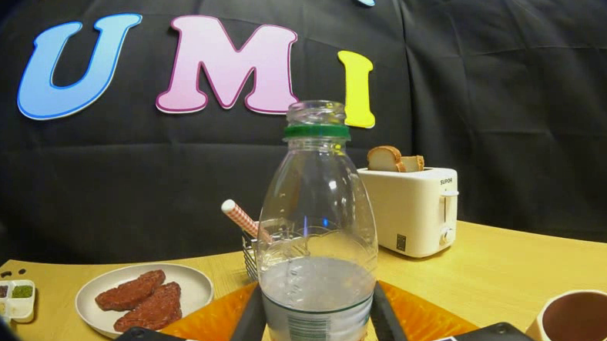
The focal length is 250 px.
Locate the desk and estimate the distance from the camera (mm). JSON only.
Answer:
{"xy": [501, 273], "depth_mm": 257}

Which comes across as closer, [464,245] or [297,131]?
[297,131]

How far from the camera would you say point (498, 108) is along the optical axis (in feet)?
2.324

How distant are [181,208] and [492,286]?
546 millimetres

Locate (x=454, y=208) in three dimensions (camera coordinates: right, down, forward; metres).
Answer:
(0.260, 0.074, 0.375)

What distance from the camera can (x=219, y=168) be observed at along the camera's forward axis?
502mm

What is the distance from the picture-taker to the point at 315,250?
0.101 metres

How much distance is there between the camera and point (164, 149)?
43.8cm

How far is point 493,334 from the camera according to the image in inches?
2.03

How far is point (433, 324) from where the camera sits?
77 millimetres

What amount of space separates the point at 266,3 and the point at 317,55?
9.64 inches

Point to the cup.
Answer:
(579,322)

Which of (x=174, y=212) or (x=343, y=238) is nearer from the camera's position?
(x=343, y=238)

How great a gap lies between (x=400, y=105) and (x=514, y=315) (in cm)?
88.4

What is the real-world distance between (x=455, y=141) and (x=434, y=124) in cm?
11.8

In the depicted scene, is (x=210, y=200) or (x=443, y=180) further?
(x=210, y=200)

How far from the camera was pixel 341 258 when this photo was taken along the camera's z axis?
0.101 m

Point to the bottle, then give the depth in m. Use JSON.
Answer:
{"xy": [316, 256], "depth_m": 0.101}

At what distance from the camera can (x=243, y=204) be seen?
52.4 centimetres

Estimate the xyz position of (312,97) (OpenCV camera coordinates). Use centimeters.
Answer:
(2.1, -22.3, 64.4)
